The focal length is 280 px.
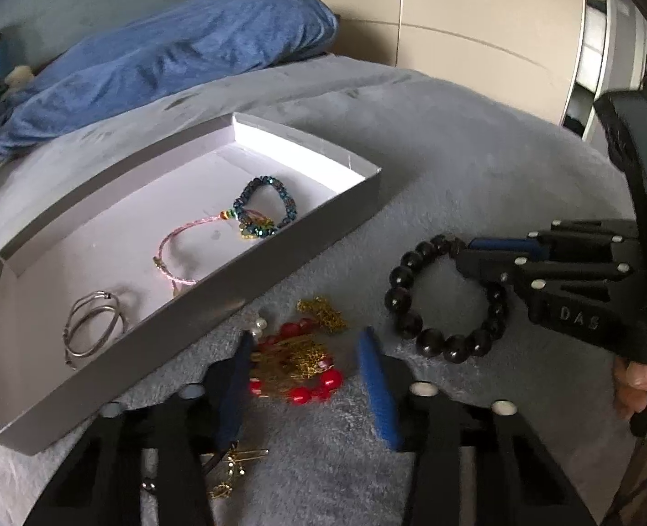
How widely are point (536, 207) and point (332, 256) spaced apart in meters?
0.224

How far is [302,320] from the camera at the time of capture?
138 millimetres

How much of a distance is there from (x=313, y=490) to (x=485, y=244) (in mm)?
168

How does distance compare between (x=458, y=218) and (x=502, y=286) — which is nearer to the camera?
(x=502, y=286)

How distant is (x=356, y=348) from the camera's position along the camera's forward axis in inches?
5.16

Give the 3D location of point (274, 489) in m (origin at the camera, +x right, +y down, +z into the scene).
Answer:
(-0.018, 0.091, 0.084)

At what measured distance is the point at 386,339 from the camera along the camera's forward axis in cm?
13.4

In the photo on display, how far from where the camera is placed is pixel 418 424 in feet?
0.213

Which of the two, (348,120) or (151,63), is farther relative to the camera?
(151,63)

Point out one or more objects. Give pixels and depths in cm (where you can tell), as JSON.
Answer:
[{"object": "black beaded bracelet", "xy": [428, 344]}, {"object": "pink cord bracelet", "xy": [181, 249]}, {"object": "shallow white box", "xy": [199, 295], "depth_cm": 11.1}, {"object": "beige wall", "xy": [468, 26]}, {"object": "blue pillow", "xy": [181, 52], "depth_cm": 61.4}, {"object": "teal beaded bracelet", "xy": [283, 196]}]

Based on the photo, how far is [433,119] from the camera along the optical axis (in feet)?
1.182

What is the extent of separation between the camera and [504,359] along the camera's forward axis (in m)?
0.122

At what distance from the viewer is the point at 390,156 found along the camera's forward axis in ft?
0.867

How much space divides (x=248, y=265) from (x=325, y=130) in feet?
0.808

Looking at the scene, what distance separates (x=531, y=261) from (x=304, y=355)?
131 millimetres

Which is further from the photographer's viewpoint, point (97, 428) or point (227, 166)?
point (227, 166)

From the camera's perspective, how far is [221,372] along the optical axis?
81 millimetres

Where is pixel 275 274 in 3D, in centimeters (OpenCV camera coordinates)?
(-2.5, 0.6, 14.8)
